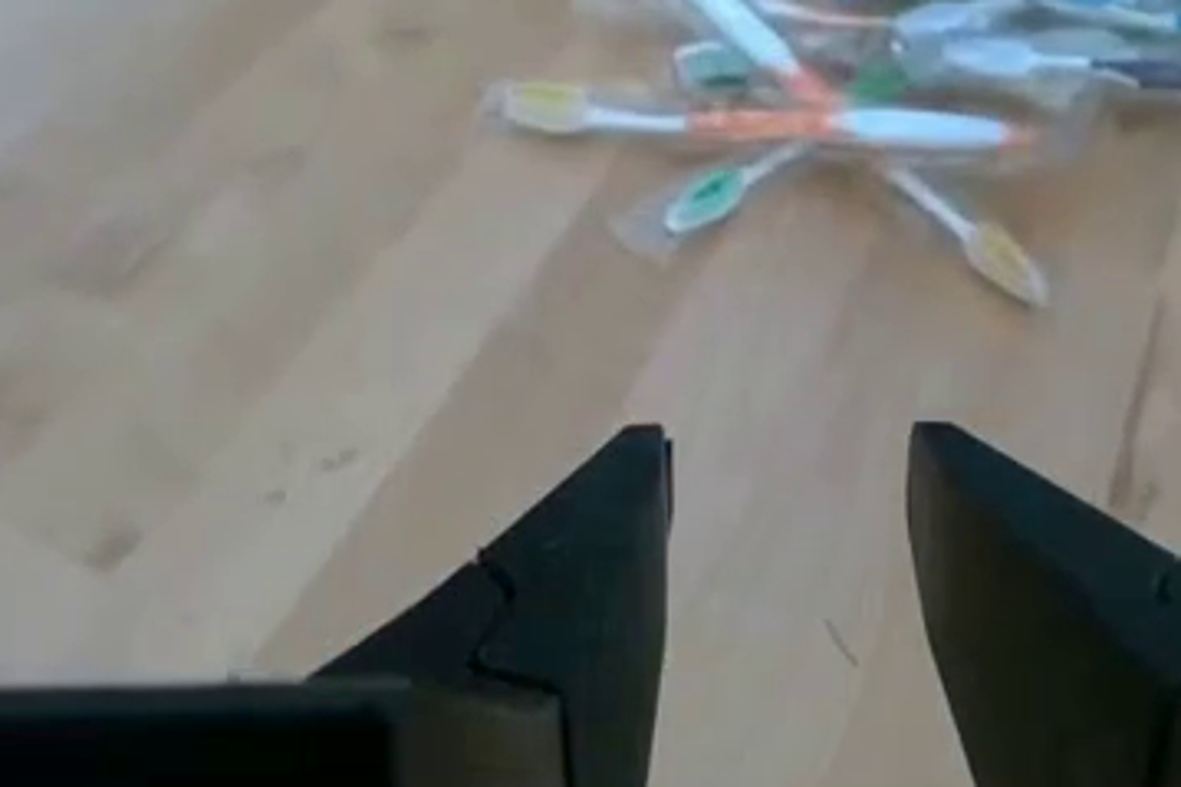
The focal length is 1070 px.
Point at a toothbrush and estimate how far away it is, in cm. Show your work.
Pixel: (991, 251)
Edge pixels: (908, 168), (1045, 306)
Apparent span = sqrt((1045 - 908)**2 + (306 - 168)**2) = 194 px
True span ~ 6.7 cm
Depth = focal length * true span / apparent span = 1070 * 6.7 / 194 = 37.0 cm
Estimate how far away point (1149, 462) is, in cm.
31.6
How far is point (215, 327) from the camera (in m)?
0.324
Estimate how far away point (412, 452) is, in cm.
30.3
